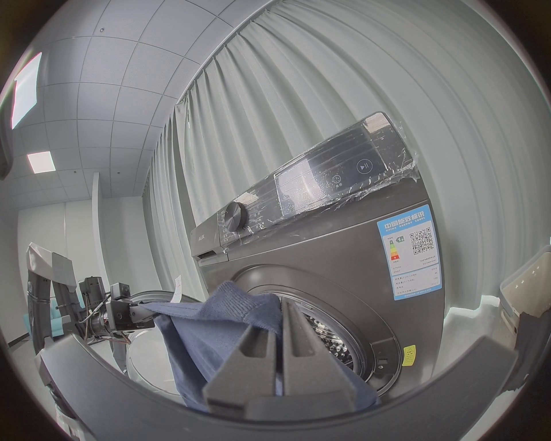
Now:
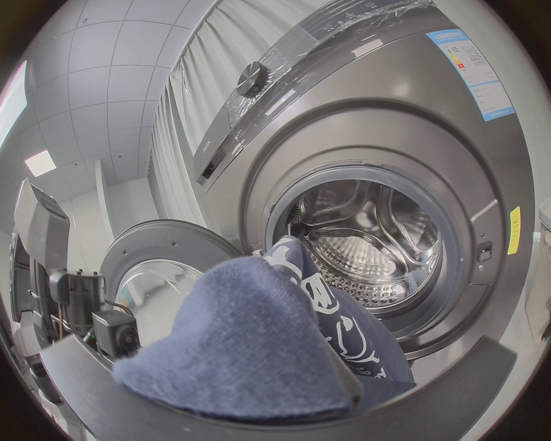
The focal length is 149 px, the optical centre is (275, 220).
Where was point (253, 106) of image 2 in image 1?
[236, 240]
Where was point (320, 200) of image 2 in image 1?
hidden
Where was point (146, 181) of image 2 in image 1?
[140, 200]
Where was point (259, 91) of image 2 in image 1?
[241, 230]
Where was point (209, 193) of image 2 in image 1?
[202, 270]
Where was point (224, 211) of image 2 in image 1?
[213, 287]
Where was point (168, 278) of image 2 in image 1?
hidden
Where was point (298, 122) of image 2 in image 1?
[265, 264]
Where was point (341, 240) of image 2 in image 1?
hidden
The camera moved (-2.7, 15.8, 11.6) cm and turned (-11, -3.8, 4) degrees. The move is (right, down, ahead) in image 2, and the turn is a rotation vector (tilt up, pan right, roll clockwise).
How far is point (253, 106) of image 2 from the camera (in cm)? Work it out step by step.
Same point in image 1: (236, 240)
Lens distortion: too large to triangulate
Depth by eye ~ 19.0 cm
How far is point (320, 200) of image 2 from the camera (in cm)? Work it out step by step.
Same point in image 1: hidden, so can't triangulate
Depth by eye ~ 51.7 cm
